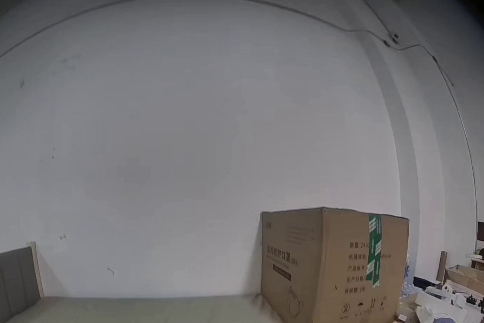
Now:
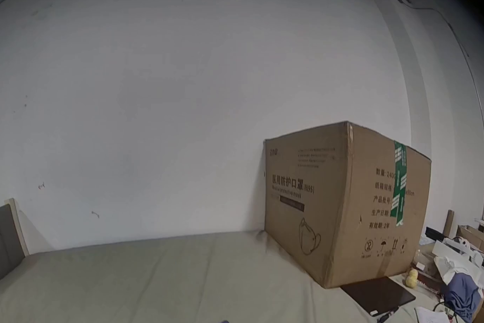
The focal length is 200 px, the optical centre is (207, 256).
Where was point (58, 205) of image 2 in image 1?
[77, 257]
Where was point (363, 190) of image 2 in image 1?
[337, 264]
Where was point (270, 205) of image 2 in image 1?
[265, 272]
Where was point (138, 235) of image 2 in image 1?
[148, 294]
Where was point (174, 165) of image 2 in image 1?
[182, 235]
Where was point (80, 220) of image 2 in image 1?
[96, 274]
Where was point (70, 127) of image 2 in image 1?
[93, 189]
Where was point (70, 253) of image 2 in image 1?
[85, 302]
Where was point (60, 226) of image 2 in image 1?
[77, 276]
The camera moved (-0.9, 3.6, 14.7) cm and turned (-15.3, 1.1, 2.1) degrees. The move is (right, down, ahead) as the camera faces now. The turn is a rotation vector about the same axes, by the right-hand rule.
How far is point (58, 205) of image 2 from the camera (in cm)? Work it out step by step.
Same point in image 1: (77, 257)
Lens distortion: too large to triangulate
Estimated depth ≈ 91.2 cm
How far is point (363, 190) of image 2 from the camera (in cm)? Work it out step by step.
Same point in image 1: (337, 264)
Lens distortion: too large to triangulate
Estimated depth ≈ 42.5 cm
